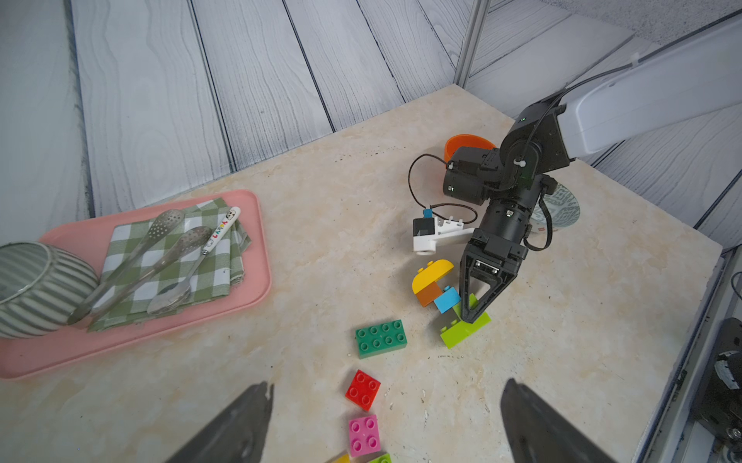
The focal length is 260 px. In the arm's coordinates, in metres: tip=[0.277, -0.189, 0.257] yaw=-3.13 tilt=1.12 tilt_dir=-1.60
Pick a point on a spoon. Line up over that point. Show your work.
Spoon: pixel (174, 294)
Where the gripper would land: (362, 432)
Error right in the image ≈ -0.245 m
Error up in the image ≈ 0.135 m
Image right, in the arm's axes = (cos(yaw), sin(yaw)) = (cos(-3.13), sin(-3.13)) = (-1.000, -0.012)
Image up, in the arm's axes = (-sin(yaw), cos(yaw)) = (0.012, -1.000)
Move = error right * image right + error up * image up = -0.245 * (-1.000, -0.012) + 0.135 * (0.012, -1.000) = (0.247, -0.132) m
Goal = tip + move = (0.277, -0.189) + (0.247, -0.132) = (0.524, -0.321) m
Length of the move = sqrt(0.247^2 + (-0.132)^2) = 0.280 m
Lined up to begin with (within 0.02 m)? 0.280 >= 0.02, so no
